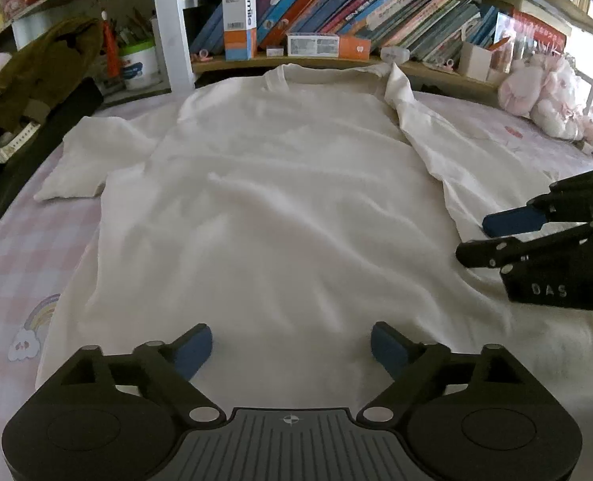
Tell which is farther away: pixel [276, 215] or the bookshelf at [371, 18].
the bookshelf at [371, 18]
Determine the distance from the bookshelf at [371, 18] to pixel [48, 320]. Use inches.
25.1 inches
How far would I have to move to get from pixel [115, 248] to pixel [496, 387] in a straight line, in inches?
9.0 inches
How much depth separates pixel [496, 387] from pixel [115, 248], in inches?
5.1 inches
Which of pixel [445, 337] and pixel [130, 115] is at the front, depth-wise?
pixel [445, 337]
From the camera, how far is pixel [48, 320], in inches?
6.1 inches
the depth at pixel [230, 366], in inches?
5.5 inches
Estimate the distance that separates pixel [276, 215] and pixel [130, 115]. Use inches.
14.0 inches
